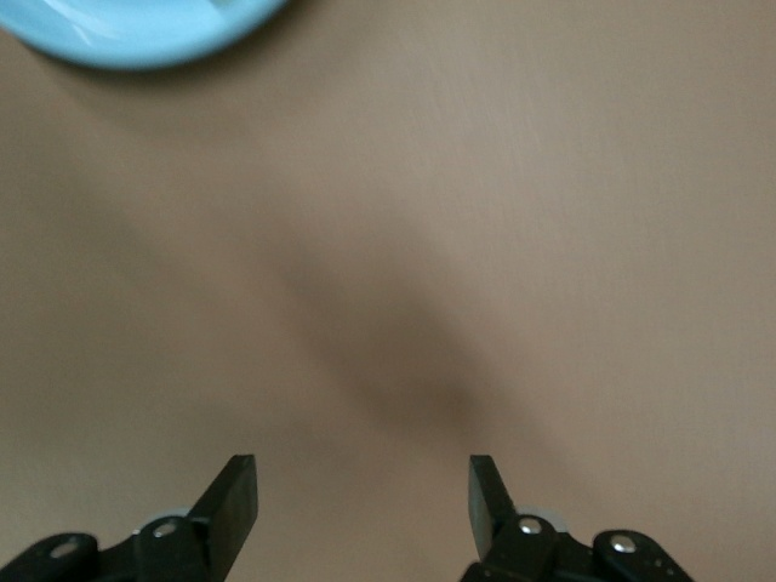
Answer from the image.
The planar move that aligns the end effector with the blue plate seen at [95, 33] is 0.116 m left and 0.170 m up.
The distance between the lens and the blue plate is 0.198 m.
